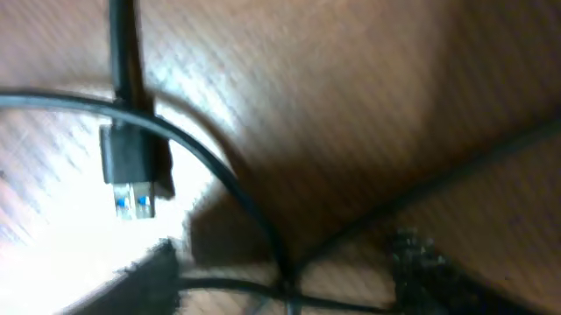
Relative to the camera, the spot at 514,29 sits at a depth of 75 mm.
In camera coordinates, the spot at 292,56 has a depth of 80 mm.
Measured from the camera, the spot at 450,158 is 86 mm away.
